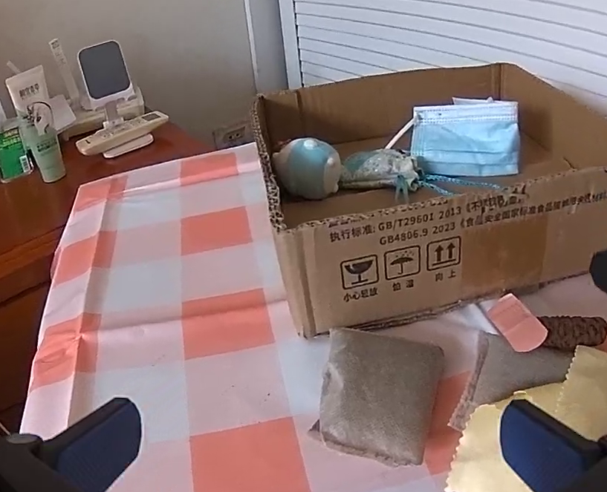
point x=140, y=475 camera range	10.0in
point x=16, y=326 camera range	23.5in
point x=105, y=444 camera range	4.5in
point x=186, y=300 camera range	14.4in
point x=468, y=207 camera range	11.4in
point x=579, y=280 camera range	13.2in
